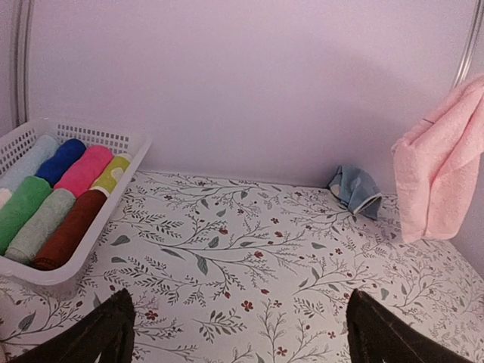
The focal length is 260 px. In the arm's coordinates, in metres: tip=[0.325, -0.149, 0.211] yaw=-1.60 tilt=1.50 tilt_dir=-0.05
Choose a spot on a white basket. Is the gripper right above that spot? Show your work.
White basket: pixel (57, 283)
Spot straight below the gripper: below the picture
Offset right in the picture ≈ -0.132 m
Offset up in the picture ≈ 0.048 m
Picture right, in the arm's axes = (cos(yaw), sin(yaw)) = (cos(-1.60), sin(-1.60)) = (-0.029, -1.000)
Picture up, in the arm's axes = (-sin(yaw), cos(yaw)) = (1.000, -0.029)
Move = offset right × picture right + offset up × picture up = -0.132 × (-0.029, -1.000) + 0.048 × (1.000, -0.029) = (0.052, 0.131) m
Target = tip + move = (0.325, -0.149) + (0.052, 0.131) = (0.377, -0.018) m
Distance to move = √(0.052² + 0.131²) = 0.141 m
Lined up (within 0.02 m)? 0.141 ≥ 0.02, so no
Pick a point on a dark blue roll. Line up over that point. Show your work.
Dark blue roll: pixel (71, 150)
Spot straight below the gripper: below the picture
Offset right in the picture ≈ -0.275 m
Offset up in the picture ≈ 0.311 m
Picture right, in the arm's axes = (cos(yaw), sin(yaw)) = (cos(-1.60), sin(-1.60)) = (-0.029, -1.000)
Picture up, in the arm's axes = (-sin(yaw), cos(yaw)) = (1.000, -0.029)
Move = offset right × picture right + offset up × picture up = -0.275 × (-0.029, -1.000) + 0.311 × (1.000, -0.029) = (0.319, 0.266) m
Target = tip + move = (0.325, -0.149) + (0.319, 0.266) = (0.644, 0.117) m
Distance to move = √(0.319² + 0.266²) = 0.415 m
Lined up to begin with (within 0.02 m)? 0.415 ≥ 0.02, so no
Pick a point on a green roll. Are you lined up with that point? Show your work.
Green roll: pixel (34, 189)
Spot straight below the gripper: below the picture
Offset right in the picture ≈ -0.265 m
Offset up in the picture ≈ 0.185 m
Picture right, in the arm's axes = (cos(yaw), sin(yaw)) = (cos(-1.60), sin(-1.60)) = (-0.029, -1.000)
Picture up, in the arm's axes = (-sin(yaw), cos(yaw)) = (1.000, -0.029)
Move = offset right × picture right + offset up × picture up = -0.265 × (-0.029, -1.000) + 0.185 × (1.000, -0.029) = (0.193, 0.260) m
Target = tip + move = (0.325, -0.149) + (0.193, 0.260) = (0.518, 0.111) m
Distance to move = √(0.193² + 0.260²) = 0.324 m
Lined up (within 0.02 m)? 0.324 ≥ 0.02, so no
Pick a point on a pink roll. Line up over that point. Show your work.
Pink roll: pixel (88, 168)
Spot straight below the gripper: below the picture
Offset right in the picture ≈ -0.217 m
Offset up in the picture ≈ 0.273 m
Picture right, in the arm's axes = (cos(yaw), sin(yaw)) = (cos(-1.60), sin(-1.60)) = (-0.029, -1.000)
Picture up, in the arm's axes = (-sin(yaw), cos(yaw)) = (1.000, -0.029)
Move = offset right × picture right + offset up × picture up = -0.217 × (-0.029, -1.000) + 0.273 × (1.000, -0.029) = (0.279, 0.209) m
Target = tip + move = (0.325, -0.149) + (0.279, 0.209) = (0.604, 0.060) m
Distance to move = √(0.279² + 0.209²) = 0.349 m
Lined up to begin with (within 0.02 m)? 0.349 ≥ 0.02, so no
